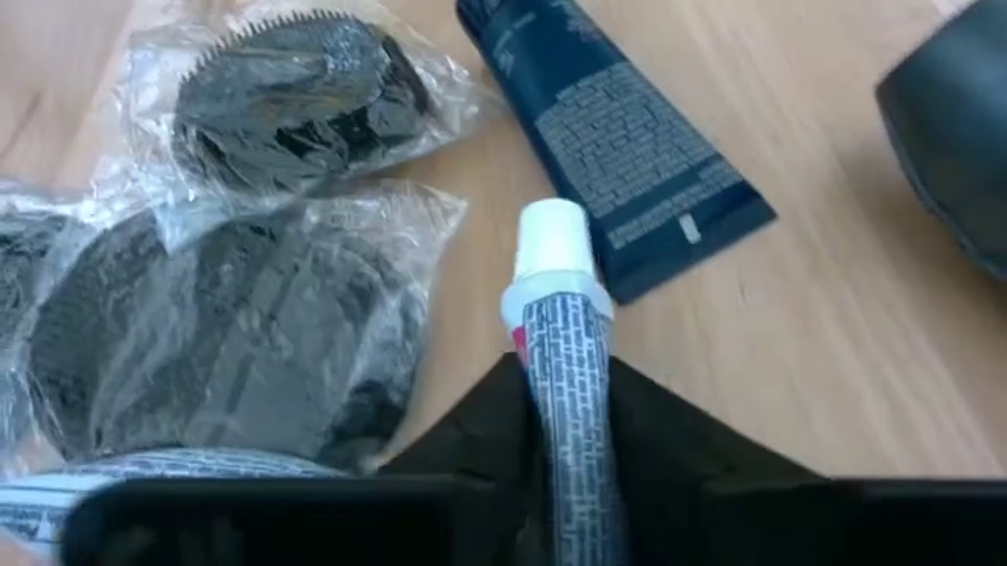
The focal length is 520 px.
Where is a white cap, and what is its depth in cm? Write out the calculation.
Pixel: (554, 236)
Opposite edges: (518, 239), (589, 236)
Size in the image = √((589 − 518)² + (239 − 236)²) = 71 px
True size ≈ 1.3 cm
Depth = focal length × true size ÷ size in the image = 520 × 1.3 ÷ 71 = 9.5 cm
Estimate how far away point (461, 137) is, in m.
0.13
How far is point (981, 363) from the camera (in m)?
0.10
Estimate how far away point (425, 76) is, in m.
0.14
